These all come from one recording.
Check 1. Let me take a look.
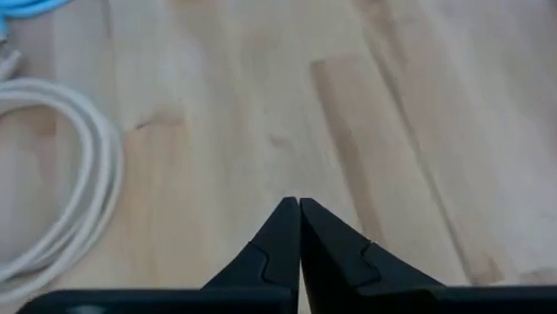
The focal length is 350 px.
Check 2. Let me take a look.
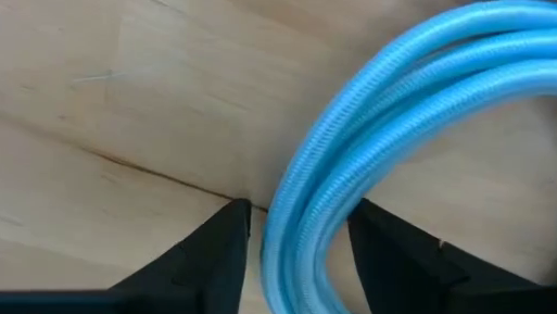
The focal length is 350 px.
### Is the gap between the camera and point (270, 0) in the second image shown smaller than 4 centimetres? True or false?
false

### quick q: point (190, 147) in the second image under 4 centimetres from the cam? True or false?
false

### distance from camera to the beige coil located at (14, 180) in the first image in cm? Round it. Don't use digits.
twenty-three centimetres

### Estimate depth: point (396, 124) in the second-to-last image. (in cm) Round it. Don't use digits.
twenty-one centimetres

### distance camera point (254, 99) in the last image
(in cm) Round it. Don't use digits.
nine centimetres

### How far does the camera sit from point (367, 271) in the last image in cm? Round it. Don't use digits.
ten centimetres

